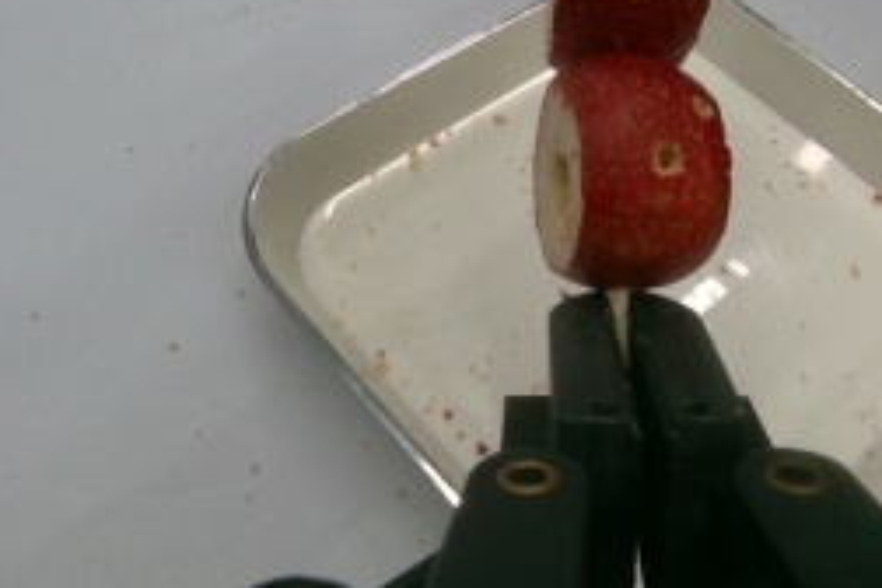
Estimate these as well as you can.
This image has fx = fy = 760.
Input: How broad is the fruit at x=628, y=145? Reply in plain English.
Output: Approximately 2.6cm.
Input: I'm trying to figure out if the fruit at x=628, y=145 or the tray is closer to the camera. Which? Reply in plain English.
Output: The fruit is closest.
